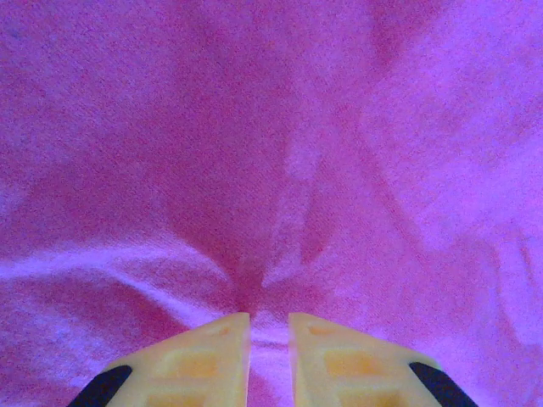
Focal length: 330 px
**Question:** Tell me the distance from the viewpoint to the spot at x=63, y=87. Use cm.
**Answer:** I'd say 6.5 cm.

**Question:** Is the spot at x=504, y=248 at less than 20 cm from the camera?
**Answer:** Yes

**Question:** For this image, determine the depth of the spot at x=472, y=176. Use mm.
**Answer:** Its depth is about 116 mm.

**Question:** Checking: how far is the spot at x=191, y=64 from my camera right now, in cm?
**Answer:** Around 7.2 cm.

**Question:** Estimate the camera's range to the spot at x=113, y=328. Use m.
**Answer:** It's roughly 0.091 m from the lens.

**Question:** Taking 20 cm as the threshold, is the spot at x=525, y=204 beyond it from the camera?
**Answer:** No

